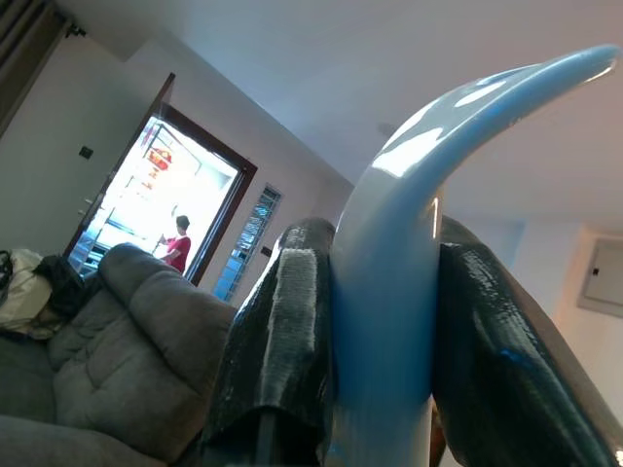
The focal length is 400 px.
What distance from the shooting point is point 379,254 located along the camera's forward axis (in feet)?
0.211

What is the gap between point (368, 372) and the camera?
0.236 feet

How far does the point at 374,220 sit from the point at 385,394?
0.034 meters

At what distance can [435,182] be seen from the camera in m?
0.062

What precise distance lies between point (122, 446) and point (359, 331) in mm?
1006

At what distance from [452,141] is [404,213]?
13 mm

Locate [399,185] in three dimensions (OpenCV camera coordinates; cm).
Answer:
(1.4, -0.7, 6.3)

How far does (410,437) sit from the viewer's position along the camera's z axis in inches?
2.92

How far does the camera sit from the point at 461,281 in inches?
2.53

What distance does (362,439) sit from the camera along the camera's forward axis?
0.076m

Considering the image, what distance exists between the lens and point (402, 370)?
0.238 feet

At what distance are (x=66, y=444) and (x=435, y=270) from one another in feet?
3.405

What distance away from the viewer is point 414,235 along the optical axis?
0.210 ft

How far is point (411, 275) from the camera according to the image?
0.221 feet

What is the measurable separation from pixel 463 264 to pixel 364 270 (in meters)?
0.016

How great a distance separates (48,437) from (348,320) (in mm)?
1037

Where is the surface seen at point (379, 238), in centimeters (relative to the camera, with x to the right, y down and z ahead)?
(1.1, 0.2, 6.3)

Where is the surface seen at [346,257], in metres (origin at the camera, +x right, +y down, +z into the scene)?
(0.006, 0.005, 0.067)
